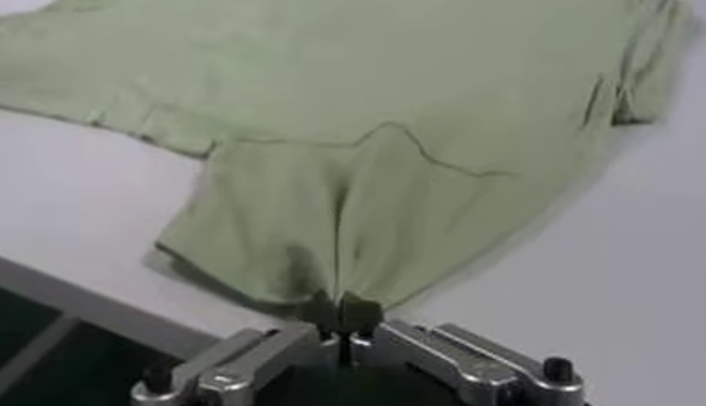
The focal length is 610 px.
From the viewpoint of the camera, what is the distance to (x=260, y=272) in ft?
0.896

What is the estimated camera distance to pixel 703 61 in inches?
17.36

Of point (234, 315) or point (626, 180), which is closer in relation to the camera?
point (234, 315)

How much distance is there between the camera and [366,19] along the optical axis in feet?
1.754

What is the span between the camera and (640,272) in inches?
10.81

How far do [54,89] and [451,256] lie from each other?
13.27 inches

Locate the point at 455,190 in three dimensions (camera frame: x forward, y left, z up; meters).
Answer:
(0.320, -0.052, 0.007)

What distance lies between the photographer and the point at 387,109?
0.397 meters

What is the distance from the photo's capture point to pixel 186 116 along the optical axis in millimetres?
400

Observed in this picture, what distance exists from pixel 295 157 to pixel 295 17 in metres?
0.259

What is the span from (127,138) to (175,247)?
0.446 feet

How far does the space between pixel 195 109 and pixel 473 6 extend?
27.6 cm

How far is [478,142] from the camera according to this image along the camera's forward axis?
35.7 cm

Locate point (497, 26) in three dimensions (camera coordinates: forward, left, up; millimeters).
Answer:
(500, -117, 145)

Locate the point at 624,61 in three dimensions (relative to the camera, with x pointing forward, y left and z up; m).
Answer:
(0.435, -0.191, 0.100)

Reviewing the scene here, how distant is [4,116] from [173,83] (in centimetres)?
12.2

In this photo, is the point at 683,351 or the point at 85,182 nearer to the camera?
the point at 683,351

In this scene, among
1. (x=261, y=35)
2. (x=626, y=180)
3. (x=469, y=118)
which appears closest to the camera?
(x=626, y=180)

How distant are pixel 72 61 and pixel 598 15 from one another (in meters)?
0.438

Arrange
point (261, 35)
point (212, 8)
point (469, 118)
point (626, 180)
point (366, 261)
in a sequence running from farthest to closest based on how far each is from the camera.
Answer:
point (212, 8), point (261, 35), point (469, 118), point (626, 180), point (366, 261)

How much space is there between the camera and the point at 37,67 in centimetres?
48.5

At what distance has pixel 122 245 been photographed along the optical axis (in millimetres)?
303

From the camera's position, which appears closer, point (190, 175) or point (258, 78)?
point (190, 175)
